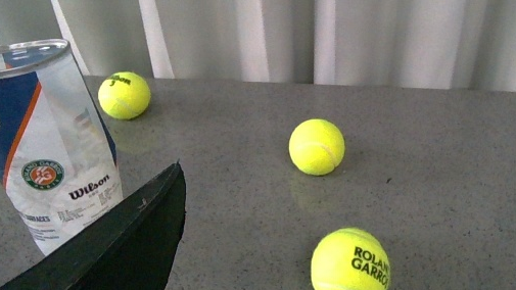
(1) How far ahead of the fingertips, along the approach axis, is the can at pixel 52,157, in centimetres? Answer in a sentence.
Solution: The approach depth from the fingertips to the can at pixel 52,157 is about 15.0 centimetres.
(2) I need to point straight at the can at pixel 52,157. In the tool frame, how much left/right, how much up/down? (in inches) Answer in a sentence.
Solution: In the gripper's frame, pointing the fingers straight at the can at pixel 52,157 calls for a shift of 7.8 inches to the left and 4.8 inches down.
